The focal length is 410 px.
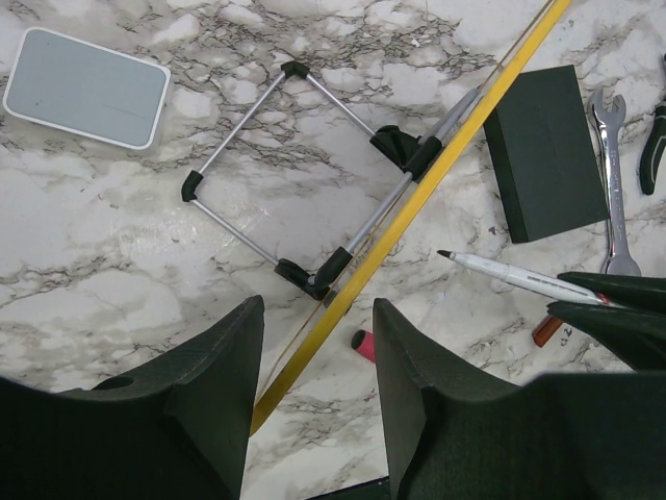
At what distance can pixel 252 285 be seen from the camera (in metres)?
0.347

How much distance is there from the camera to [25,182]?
310 millimetres

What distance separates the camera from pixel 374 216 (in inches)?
14.22

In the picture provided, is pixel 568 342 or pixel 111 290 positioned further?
pixel 568 342

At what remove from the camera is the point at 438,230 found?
0.388m

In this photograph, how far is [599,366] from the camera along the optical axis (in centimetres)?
42.7

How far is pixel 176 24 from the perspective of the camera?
1.112 ft

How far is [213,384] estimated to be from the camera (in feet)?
0.289

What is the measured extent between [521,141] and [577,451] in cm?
40.4

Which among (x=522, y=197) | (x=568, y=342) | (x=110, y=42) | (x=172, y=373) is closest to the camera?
(x=172, y=373)

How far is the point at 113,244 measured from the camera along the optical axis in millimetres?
323

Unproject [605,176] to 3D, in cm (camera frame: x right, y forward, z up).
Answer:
(28.6, 43.0, 8.4)

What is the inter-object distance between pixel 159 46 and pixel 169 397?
35.4 cm

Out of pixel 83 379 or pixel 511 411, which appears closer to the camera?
pixel 511 411

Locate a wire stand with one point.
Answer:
(302,172)

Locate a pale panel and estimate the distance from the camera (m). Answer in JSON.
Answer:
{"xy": [88, 86], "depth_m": 0.307}

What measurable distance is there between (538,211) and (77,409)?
1.346ft

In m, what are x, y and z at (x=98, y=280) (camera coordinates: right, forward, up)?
(-0.188, 0.320, -0.020)

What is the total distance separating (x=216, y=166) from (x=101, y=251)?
0.114 m
